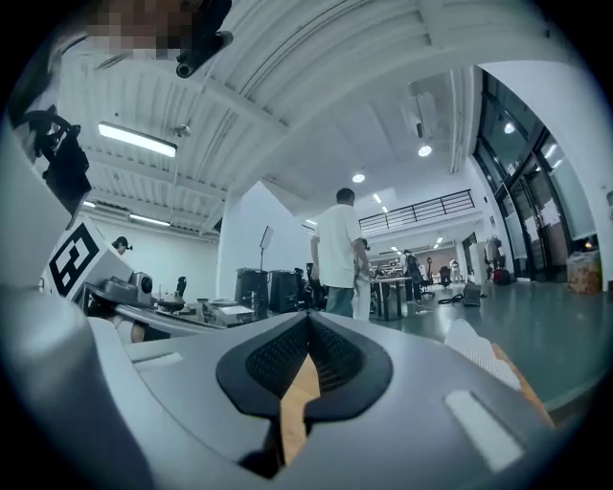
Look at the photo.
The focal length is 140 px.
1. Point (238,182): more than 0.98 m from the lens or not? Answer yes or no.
yes
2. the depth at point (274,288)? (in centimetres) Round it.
297 cm
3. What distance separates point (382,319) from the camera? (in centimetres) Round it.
236 cm
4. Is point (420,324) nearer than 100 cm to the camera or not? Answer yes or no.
no
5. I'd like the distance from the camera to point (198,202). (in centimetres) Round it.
292 cm
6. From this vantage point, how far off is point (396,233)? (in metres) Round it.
5.48 m
